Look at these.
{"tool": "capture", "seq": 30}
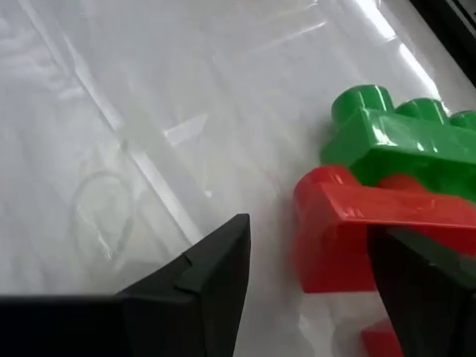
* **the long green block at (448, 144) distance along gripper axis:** 4 cm
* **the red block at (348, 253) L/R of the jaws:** right
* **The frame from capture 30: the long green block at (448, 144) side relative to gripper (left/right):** right
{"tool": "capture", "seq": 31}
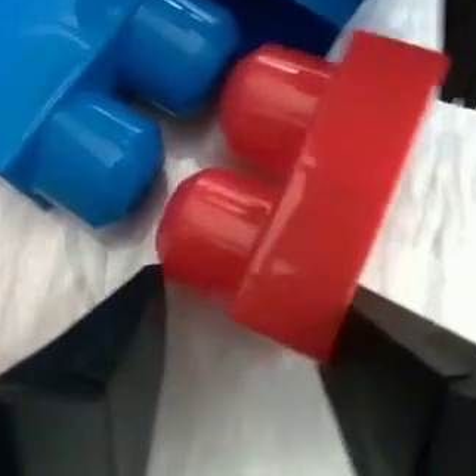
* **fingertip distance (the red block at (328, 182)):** 4 cm
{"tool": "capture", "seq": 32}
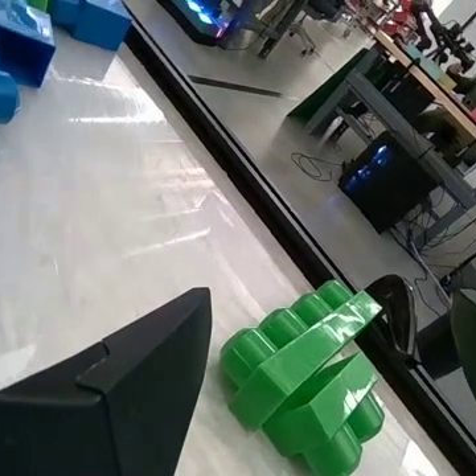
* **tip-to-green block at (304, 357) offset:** left by 0 cm, down by 8 cm and forward by 9 cm
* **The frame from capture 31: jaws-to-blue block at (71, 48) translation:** left by 3 cm, up by 5 cm and forward by 1 cm
